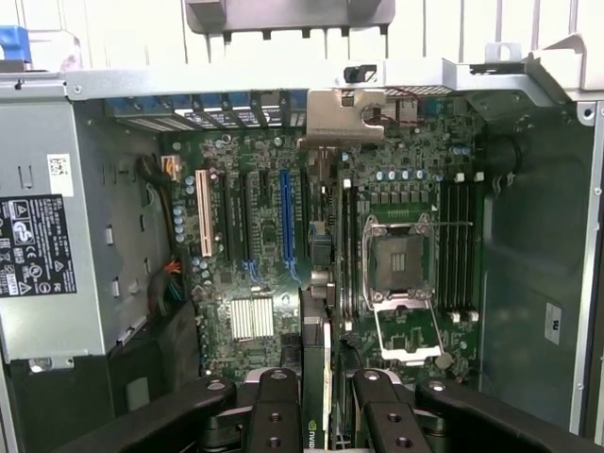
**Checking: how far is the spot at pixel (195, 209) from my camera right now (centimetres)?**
37.5 cm, roughly.

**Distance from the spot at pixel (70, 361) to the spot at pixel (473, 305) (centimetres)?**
About 37.7 cm apart.

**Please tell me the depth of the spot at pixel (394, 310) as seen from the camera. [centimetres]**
That's 40.0 cm.

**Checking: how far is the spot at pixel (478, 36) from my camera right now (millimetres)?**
Maybe 381 mm.

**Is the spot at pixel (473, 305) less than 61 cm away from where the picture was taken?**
yes

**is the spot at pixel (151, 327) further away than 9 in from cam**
yes

